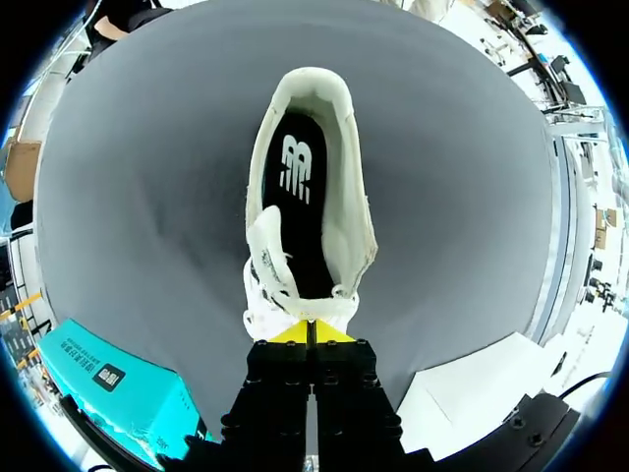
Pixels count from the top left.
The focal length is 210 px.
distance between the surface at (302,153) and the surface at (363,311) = 19.1cm
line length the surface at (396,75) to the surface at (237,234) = 29.4cm
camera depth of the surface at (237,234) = 21.4cm
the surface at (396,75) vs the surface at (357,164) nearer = the surface at (357,164)
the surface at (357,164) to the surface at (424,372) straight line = 35.2cm
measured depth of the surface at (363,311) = 24.1cm
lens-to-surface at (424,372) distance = 26.8cm
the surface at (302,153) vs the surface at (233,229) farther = the surface at (233,229)
